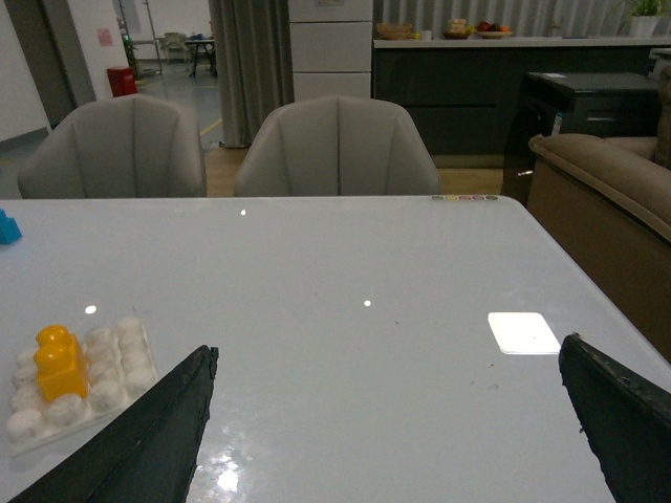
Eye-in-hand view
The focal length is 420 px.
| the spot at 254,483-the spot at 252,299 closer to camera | The spot at 254,483 |
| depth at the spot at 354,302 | 56.7 centimeters |
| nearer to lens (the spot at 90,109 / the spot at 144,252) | The spot at 144,252 |
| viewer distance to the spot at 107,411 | 39.1 centimeters |
